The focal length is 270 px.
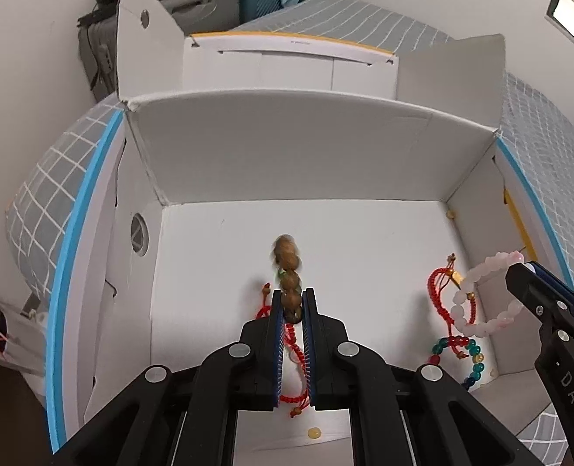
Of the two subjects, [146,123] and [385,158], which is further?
[385,158]

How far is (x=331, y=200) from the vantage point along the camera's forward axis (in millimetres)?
273

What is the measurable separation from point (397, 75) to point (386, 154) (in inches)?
10.42

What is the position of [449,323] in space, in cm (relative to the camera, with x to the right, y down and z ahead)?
(15.5, 8.7, 21.2)

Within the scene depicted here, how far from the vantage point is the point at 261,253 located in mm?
235

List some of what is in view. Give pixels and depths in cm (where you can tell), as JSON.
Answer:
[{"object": "open white box", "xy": [303, 159], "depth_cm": 22.1}, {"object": "brown wooden bead bracelet", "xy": [287, 264]}]

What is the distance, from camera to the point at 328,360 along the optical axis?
75 millimetres

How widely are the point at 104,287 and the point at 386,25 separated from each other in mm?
1070

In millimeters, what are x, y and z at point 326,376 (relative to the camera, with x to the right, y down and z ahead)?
(11, 41, 69)

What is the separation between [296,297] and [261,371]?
0.139 feet

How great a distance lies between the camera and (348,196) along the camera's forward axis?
272 millimetres

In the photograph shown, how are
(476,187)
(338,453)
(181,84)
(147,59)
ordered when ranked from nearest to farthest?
1. (338,453)
2. (147,59)
3. (476,187)
4. (181,84)

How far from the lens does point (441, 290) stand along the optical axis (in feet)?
0.760

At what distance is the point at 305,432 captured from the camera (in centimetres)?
16.3

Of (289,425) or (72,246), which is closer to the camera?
(72,246)

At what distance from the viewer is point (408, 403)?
0.059 m

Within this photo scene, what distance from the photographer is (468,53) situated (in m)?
0.211

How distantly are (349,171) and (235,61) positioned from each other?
254mm
